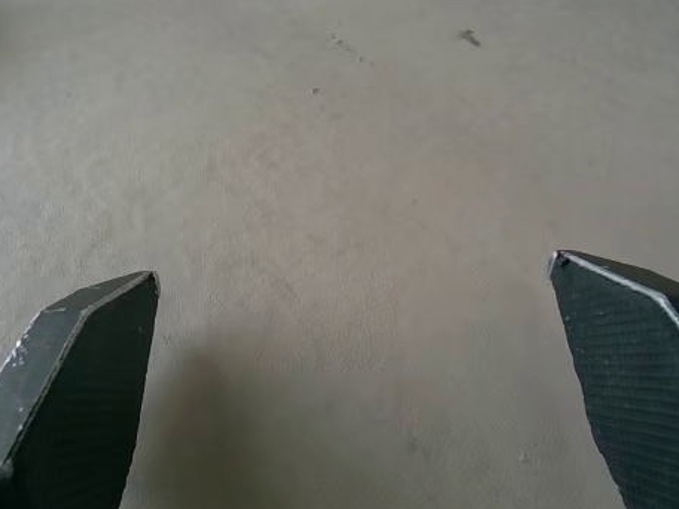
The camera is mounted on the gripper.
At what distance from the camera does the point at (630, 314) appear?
Roughly 8.1 centimeters.
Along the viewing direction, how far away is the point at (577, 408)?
About 10.0 centimeters.
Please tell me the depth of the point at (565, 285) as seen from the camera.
Maybe 10.8 centimeters.
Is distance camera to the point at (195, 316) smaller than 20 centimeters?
yep
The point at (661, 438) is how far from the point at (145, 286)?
The distance is about 7.9 centimeters.
